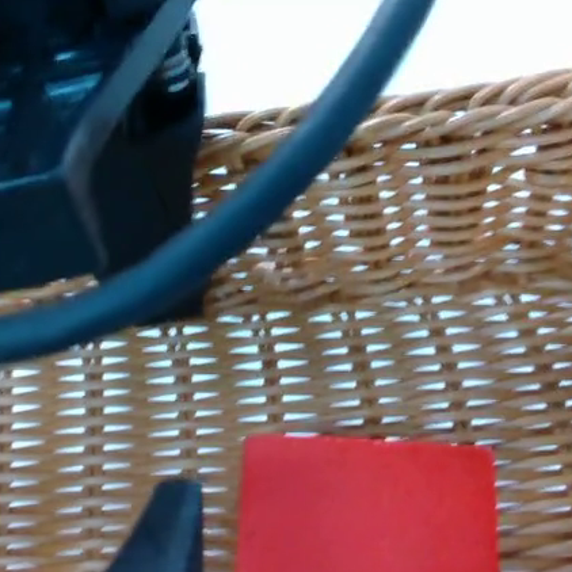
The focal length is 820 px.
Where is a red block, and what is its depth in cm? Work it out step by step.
Position in the image: (358, 525)
Endpoints: (239, 523), (496, 523)
Size in pixels = 496 - 239 = 257 px
Physical size: about 5.4 cm
Distance from the camera = focal length * physical size / size in pixels = 820 * 5.4 / 257 = 17.2 cm
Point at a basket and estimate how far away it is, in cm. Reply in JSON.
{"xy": [452, 290], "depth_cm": 25.9}
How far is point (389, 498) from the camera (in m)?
0.175
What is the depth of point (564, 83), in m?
0.211
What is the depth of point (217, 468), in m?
0.239
